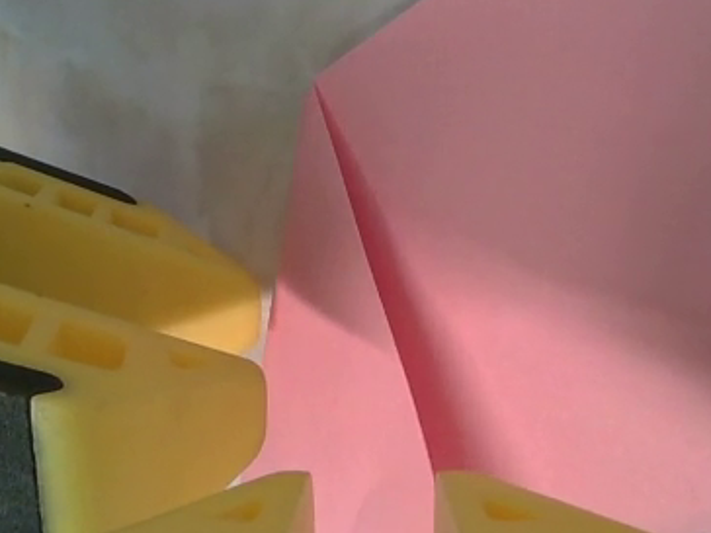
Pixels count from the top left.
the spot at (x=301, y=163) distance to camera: 0.15 meters
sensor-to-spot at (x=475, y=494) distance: 0.08 meters
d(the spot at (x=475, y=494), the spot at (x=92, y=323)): 0.06 meters
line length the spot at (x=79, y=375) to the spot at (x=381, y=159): 0.07 meters
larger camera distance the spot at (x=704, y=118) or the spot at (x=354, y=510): the spot at (x=354, y=510)
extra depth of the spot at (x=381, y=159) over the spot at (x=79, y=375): 0.04 meters
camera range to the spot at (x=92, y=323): 0.11 meters
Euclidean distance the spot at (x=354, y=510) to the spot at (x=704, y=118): 0.11 meters
